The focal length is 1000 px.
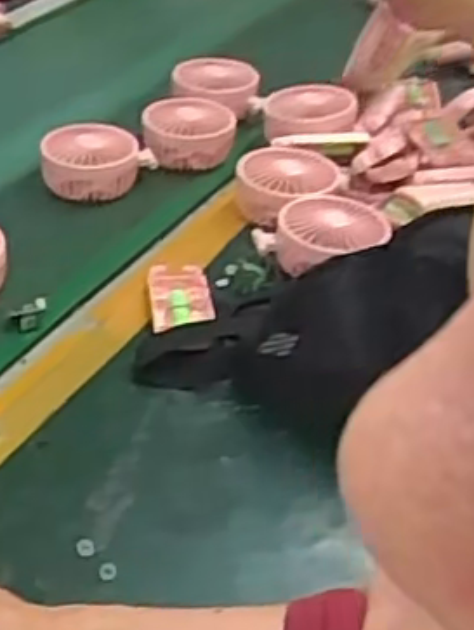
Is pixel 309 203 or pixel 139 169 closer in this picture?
pixel 309 203

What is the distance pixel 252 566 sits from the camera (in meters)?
0.587

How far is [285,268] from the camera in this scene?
2.696ft

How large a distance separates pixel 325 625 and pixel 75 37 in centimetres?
90.8

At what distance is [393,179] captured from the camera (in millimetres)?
911

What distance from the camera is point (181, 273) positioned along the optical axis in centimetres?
79.2

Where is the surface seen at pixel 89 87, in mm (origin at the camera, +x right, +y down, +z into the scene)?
(-173, -262, 1188)

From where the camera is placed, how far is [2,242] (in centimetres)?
77.9

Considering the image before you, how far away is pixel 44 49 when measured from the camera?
3.919 feet

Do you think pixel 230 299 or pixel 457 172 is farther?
pixel 457 172

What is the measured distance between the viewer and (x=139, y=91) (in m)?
1.219

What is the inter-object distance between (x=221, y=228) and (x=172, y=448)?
0.907 ft

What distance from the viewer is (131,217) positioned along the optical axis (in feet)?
3.005

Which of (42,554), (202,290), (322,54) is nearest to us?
(42,554)

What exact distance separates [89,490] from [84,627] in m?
0.145

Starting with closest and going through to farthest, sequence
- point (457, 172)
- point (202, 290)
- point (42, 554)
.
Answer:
point (42, 554) → point (202, 290) → point (457, 172)

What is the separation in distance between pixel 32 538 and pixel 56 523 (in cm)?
1.9

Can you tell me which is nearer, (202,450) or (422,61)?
(202,450)

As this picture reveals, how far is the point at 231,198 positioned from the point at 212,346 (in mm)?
237

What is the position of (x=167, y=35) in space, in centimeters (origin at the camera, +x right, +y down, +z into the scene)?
(-8.8, -33.9, 127.2)

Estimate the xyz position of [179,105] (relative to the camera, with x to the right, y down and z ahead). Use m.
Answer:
(-0.056, -0.199, 0.987)

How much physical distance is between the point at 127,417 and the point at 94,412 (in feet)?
0.075

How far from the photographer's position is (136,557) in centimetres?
58.1
